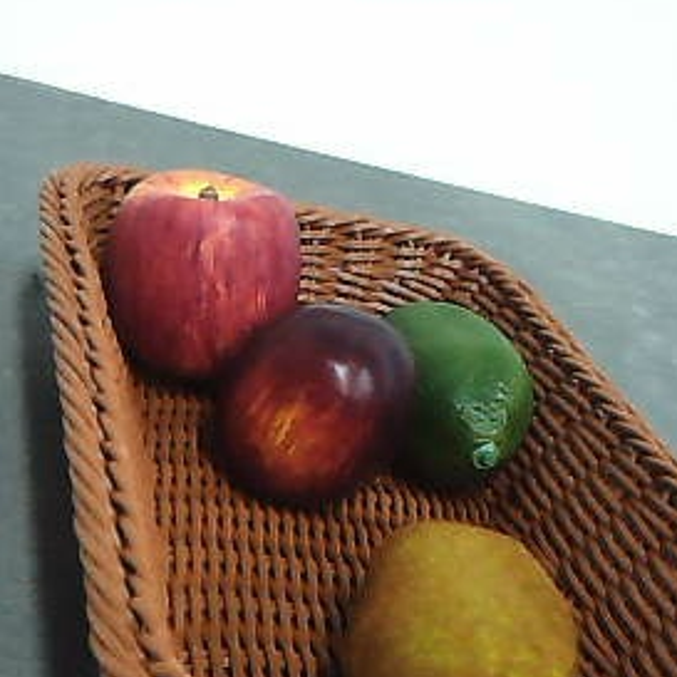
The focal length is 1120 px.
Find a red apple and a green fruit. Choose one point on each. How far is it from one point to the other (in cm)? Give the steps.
Red apple: pixel (204, 246), depth ≈ 36.6 cm
Green fruit: pixel (474, 385), depth ≈ 36.9 cm
Offset in the image plane ≈ 9.9 cm
Depth offset = 36.9 − 36.6 = 0.3 cm
Total distance = √(offset in the image plane² + depth offset²) = √(9.9² + 0.3²) = 9.9 cm
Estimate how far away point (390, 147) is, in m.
0.76
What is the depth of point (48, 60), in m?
0.68
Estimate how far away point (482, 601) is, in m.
0.27
